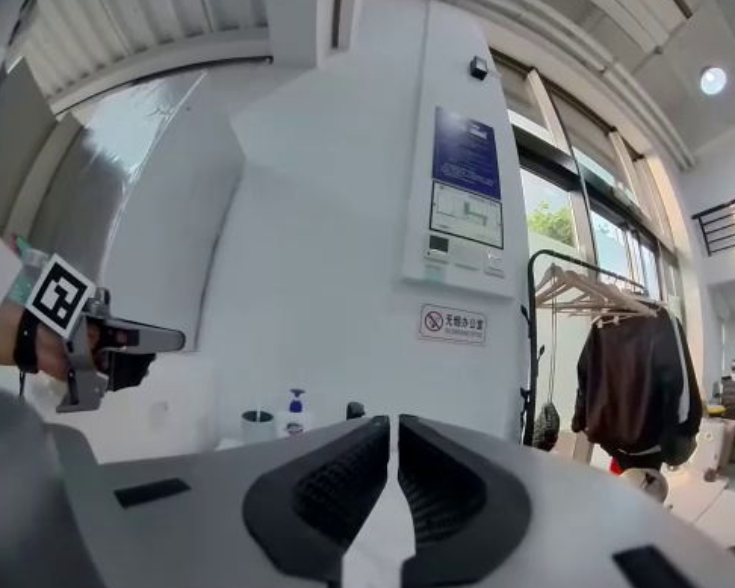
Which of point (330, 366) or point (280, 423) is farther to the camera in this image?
point (330, 366)

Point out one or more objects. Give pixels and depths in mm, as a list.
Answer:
- coat rack [530,348]: 662 mm

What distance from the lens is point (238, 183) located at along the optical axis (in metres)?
0.720

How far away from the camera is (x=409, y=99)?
884 millimetres

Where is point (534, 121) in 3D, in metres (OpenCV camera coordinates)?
(1.644, -1.794, 1.638)

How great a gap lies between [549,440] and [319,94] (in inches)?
64.50

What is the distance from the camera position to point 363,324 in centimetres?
68.7

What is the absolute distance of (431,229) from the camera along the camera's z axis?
72.2 cm

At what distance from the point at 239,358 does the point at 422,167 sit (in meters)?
0.892

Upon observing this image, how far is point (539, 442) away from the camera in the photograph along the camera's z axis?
55.7cm

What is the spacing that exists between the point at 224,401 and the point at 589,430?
160.5cm

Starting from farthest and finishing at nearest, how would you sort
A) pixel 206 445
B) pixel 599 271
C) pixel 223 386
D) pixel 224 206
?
1. pixel 599 271
2. pixel 224 206
3. pixel 223 386
4. pixel 206 445

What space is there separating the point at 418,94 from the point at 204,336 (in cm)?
135.2

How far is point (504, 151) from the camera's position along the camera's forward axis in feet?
2.781

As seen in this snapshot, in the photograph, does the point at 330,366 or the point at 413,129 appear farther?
the point at 413,129

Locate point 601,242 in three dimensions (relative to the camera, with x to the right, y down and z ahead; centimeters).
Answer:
(185.5, -43.6, 126.6)

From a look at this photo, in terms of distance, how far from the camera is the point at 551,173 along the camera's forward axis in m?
1.328

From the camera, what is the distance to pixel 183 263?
532mm
